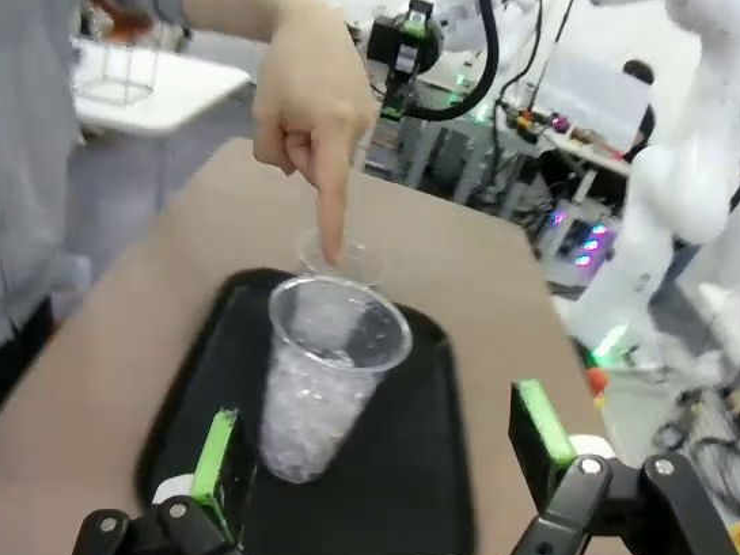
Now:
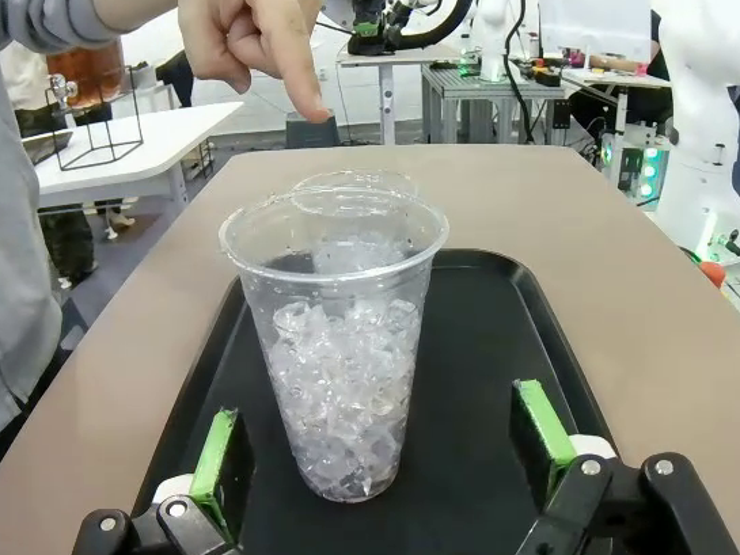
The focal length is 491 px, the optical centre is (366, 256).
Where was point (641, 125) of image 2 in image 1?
[600, 201]
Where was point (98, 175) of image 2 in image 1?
[109, 116]
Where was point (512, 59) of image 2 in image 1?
[503, 102]
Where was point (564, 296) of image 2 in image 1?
[471, 368]
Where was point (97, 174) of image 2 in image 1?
[108, 114]
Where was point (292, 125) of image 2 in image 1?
hidden
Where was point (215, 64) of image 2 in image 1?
[280, 146]
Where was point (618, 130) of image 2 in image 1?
[576, 201]
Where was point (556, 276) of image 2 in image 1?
[470, 349]
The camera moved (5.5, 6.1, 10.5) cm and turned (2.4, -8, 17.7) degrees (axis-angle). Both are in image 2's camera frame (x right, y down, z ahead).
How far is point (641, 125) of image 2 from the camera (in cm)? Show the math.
Same point in image 1: (600, 201)
Lens distortion: too large to triangulate
Depth ~ 232.9 cm
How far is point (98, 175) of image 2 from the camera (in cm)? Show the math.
Same point in image 1: (109, 116)
Lens distortion: too large to triangulate
Depth ~ 76.9 cm
